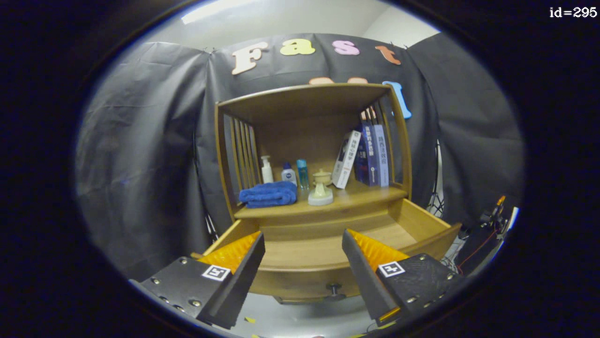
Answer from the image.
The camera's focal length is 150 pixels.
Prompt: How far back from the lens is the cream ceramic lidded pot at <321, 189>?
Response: 0.437m

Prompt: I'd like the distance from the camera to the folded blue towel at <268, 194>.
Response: 0.442m

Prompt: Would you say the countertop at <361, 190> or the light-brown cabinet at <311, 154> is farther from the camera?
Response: The light-brown cabinet

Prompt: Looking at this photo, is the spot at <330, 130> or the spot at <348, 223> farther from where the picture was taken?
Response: The spot at <330, 130>

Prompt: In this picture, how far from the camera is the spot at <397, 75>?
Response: 0.690m

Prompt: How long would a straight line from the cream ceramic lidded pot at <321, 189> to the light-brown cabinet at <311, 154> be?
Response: 0.319m

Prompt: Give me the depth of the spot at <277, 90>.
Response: 0.375m

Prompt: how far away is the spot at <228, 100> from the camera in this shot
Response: 0.380m

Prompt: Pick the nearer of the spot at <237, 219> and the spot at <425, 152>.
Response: The spot at <237, 219>

